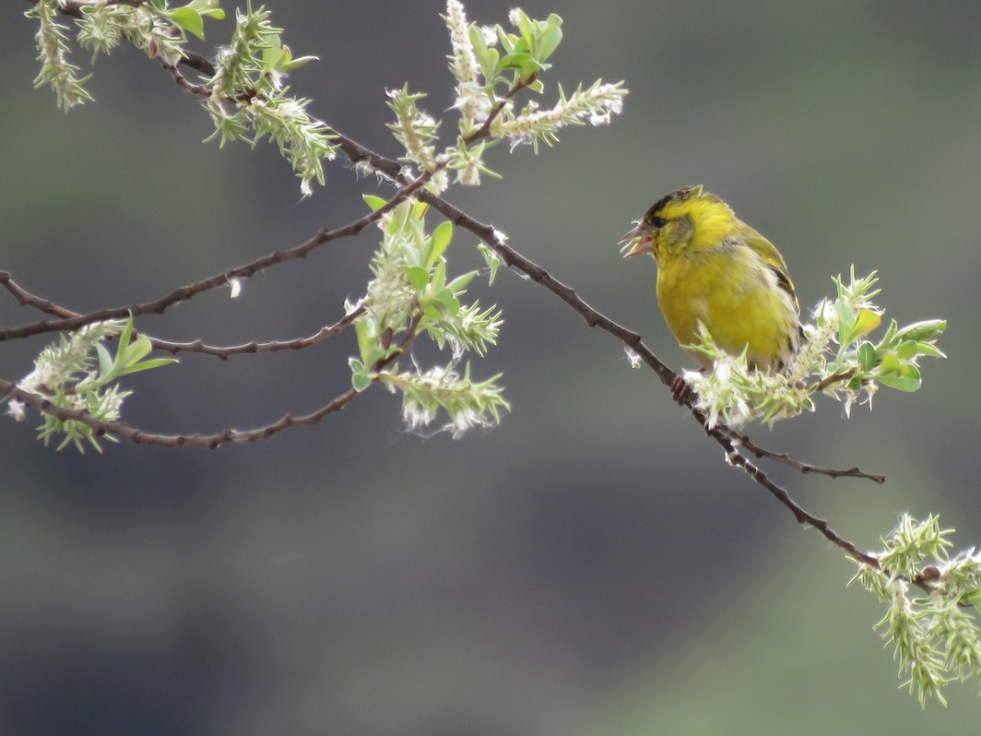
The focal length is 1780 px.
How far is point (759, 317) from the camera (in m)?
0.889
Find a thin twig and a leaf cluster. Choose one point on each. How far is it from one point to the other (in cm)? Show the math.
Thin twig: at (796, 463), depth ≈ 60.1 cm
Leaf cluster: at (817, 362), depth ≈ 59.0 cm
Difference across the image ≈ 3.5 cm
Depth difference = 60.1 - 59.0 = 1.1 cm
Straight-line distance = sqrt(difference across the image^2 + depth difference^2) = sqrt(3.5^2 + 1.1^2) = 3.7 cm
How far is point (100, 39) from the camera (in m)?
0.554
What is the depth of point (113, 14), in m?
0.555
